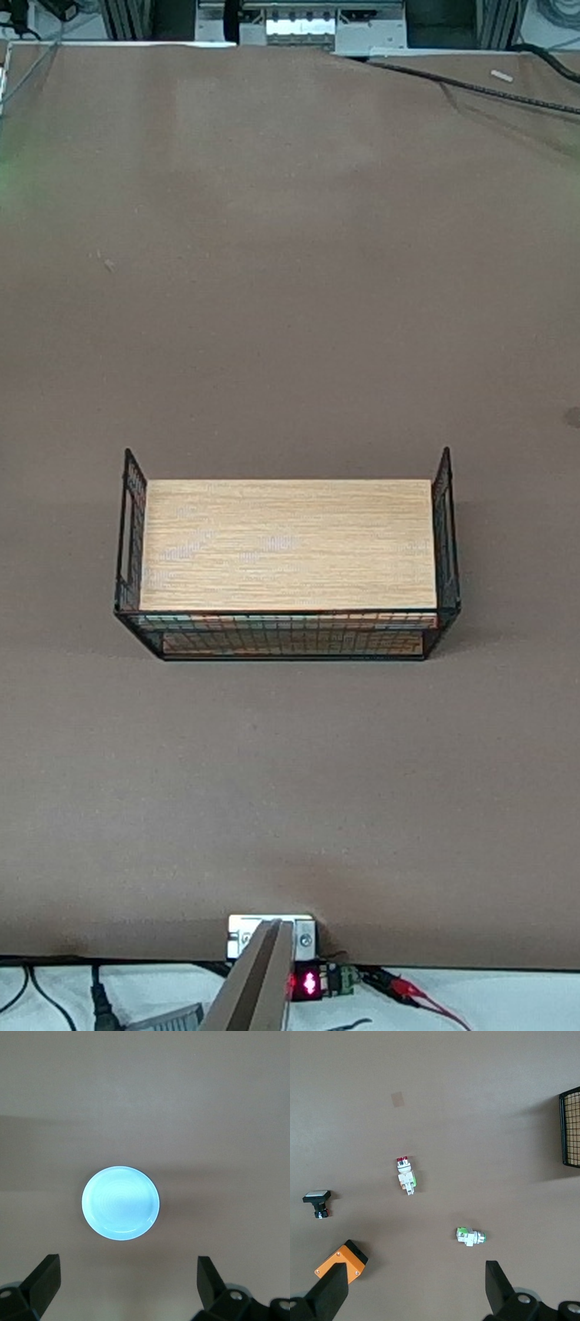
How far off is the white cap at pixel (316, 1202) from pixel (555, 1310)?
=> 51.3 cm
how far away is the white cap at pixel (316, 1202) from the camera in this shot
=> 51.0 cm
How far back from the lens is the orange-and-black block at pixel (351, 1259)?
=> 50.6 cm
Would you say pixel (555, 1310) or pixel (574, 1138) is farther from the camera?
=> Pixel (574, 1138)
